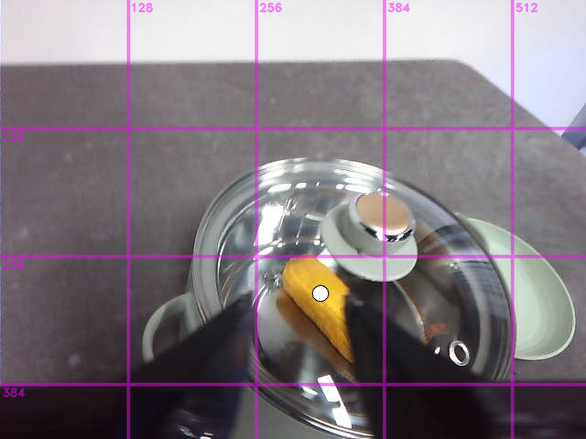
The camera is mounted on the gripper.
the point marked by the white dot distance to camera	34.8 cm
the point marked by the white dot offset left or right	right: 1.7 cm
